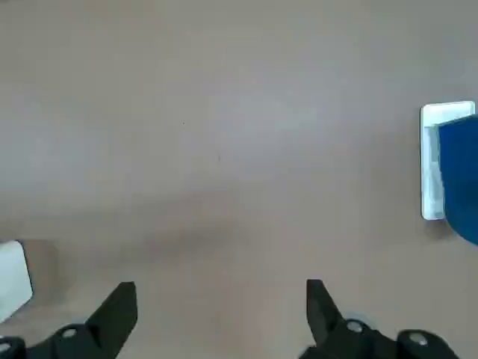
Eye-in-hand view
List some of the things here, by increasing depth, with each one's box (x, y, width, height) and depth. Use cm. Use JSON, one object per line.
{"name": "blue cloth", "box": [438, 115, 40, 129], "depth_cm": 51.8}
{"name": "white plastic object", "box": [0, 241, 33, 82], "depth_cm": 57.4}
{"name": "white plastic object", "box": [420, 101, 55, 119], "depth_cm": 57.6}

